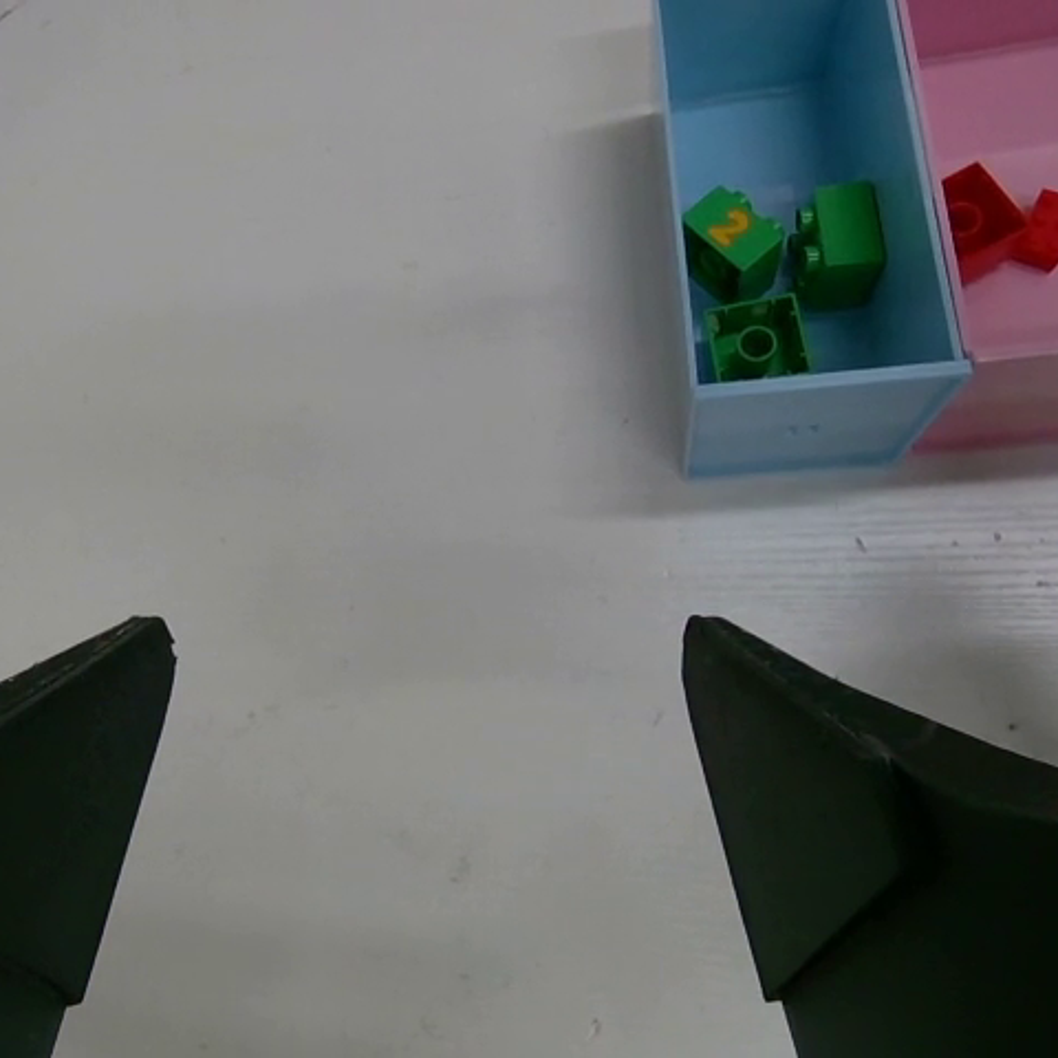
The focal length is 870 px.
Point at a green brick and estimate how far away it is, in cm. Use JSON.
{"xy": [735, 243], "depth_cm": 29.8}
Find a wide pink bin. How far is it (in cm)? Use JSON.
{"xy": [1037, 87], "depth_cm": 32.4}
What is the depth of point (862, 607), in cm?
29.2
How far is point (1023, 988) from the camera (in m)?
0.063
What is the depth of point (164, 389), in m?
0.375
